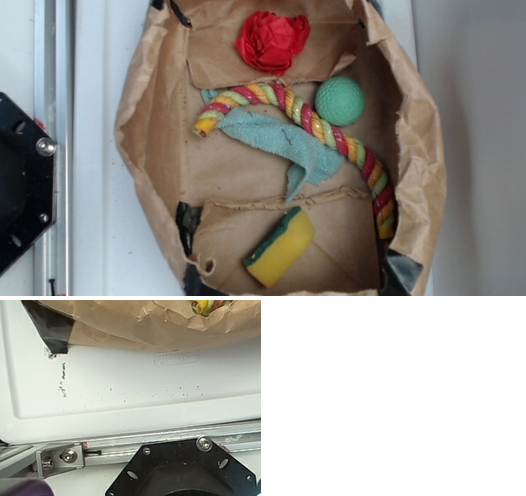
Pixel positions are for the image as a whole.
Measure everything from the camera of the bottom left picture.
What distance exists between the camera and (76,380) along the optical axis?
0.288 metres

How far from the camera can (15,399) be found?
29.4 centimetres

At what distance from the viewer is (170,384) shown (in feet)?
0.916

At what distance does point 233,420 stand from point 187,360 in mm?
79

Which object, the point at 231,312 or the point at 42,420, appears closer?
the point at 231,312

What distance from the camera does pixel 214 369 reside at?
0.904 feet

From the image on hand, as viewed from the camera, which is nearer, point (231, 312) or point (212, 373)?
point (231, 312)

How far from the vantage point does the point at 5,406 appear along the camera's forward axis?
0.293 meters

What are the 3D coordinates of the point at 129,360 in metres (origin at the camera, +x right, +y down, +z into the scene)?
(-0.001, -0.041, 0.285)

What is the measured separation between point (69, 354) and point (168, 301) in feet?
0.394

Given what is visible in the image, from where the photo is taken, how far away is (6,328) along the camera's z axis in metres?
0.298

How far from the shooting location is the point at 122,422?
280 mm

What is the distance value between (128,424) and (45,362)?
0.369 feet

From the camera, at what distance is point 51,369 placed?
29.2 centimetres

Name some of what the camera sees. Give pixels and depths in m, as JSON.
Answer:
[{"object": "bag", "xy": [166, 315], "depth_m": 0.146}]

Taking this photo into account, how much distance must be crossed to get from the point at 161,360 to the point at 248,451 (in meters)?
0.133

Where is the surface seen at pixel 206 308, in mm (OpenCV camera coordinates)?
(72, -85, 248)
